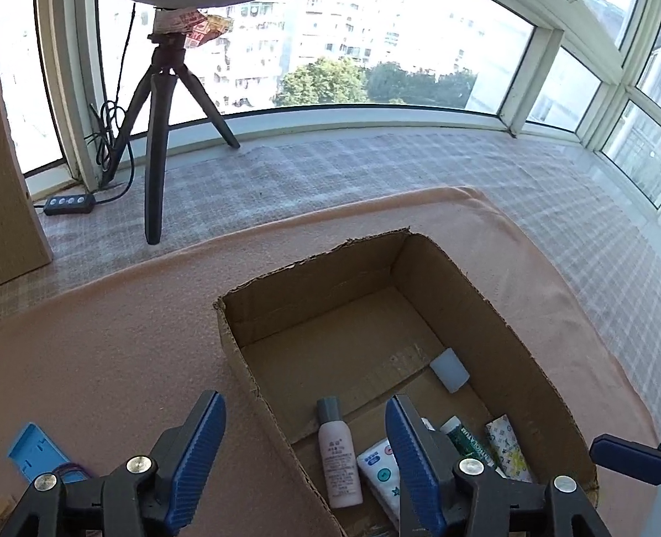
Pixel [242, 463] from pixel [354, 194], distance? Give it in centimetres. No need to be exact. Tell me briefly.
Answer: approx 31 cm
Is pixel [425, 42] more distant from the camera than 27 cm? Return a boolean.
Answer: true
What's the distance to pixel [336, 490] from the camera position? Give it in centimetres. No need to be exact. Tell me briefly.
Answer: Close to 17 cm.
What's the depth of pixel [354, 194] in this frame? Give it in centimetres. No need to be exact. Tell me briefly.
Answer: Somewhere near 39 cm.
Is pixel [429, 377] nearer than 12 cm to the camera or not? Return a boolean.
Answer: false
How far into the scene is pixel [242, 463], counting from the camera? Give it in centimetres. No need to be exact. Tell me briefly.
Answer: The depth is 18 cm.
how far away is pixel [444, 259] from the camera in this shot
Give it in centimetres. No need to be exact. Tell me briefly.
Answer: Maybe 25 cm.
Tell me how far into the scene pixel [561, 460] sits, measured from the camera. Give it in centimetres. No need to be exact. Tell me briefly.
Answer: Around 18 cm.
